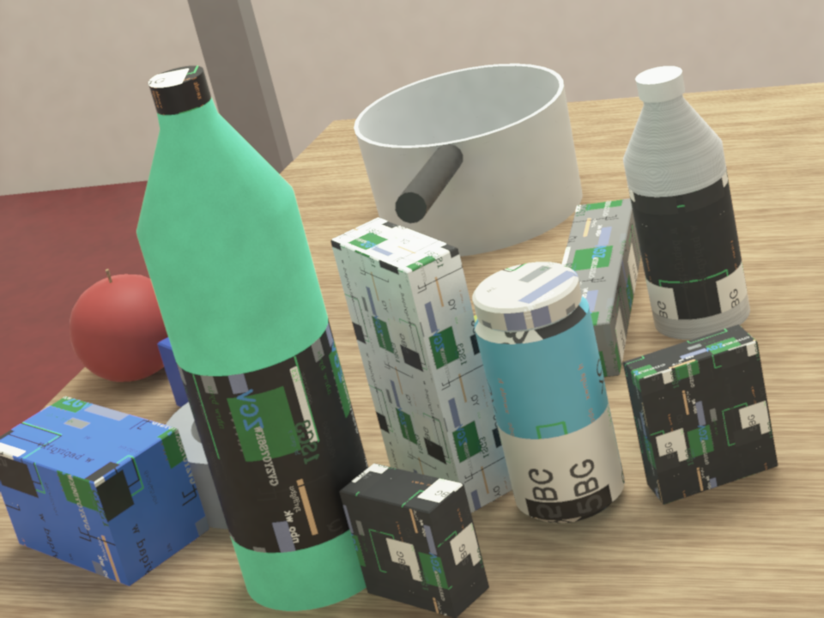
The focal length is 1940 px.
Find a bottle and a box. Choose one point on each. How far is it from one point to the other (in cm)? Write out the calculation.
Bottle: at (683, 213), depth ≈ 125.7 cm
Box: at (422, 356), depth ≈ 112.0 cm
Offset across the image ≈ 19.2 cm
Depth offset = 125.7 − 112.0 = 13.7 cm
Total distance = √(offset across the image² + depth offset²) = √(19.2² + 13.7²) = 23.6 cm
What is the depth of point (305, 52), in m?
4.289
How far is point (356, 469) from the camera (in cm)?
109.7
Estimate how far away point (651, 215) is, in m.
1.267
